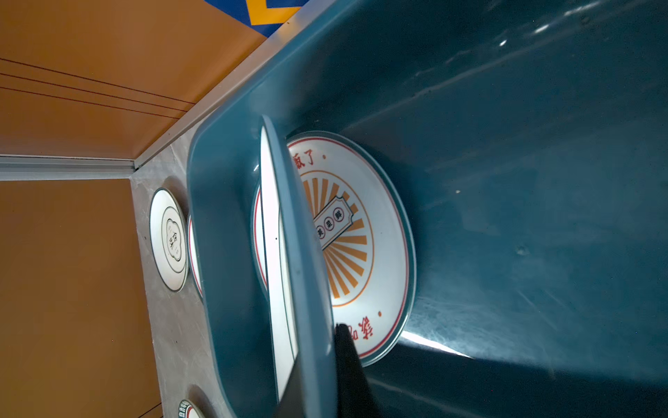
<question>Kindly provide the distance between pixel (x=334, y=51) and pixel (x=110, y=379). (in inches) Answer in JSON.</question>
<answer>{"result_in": 33.4}</answer>
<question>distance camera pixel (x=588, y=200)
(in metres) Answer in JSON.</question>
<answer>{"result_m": 0.111}</answer>
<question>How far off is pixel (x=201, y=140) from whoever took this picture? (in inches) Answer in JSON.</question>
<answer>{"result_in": 7.9}</answer>
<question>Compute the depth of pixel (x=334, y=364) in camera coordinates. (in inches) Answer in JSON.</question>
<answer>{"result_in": 2.7}</answer>
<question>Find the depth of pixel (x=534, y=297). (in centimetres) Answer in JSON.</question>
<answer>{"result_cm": 12.5}</answer>
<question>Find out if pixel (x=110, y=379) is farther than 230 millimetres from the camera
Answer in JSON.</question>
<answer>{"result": true}</answer>
